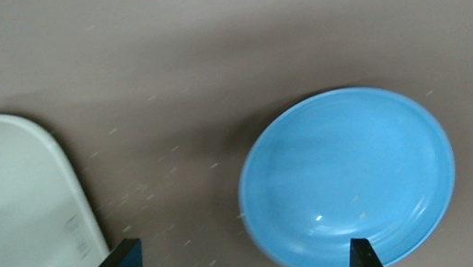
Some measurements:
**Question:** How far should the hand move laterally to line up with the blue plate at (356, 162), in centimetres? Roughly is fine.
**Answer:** 9 centimetres to the right.

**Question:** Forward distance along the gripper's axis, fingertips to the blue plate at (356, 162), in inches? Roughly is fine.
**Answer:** Approx. 7 inches.

